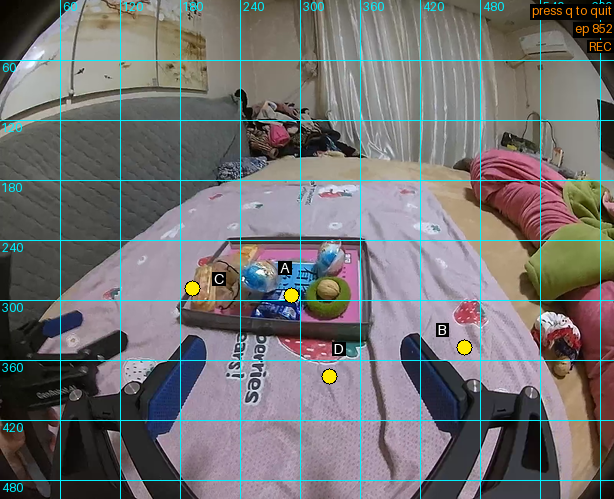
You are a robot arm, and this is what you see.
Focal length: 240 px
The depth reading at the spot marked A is 0.353 m.
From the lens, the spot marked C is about 0.371 m away.
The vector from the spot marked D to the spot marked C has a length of 0.265 m.
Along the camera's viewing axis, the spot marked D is 0.258 m out.
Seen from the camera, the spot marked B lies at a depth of 0.254 m.
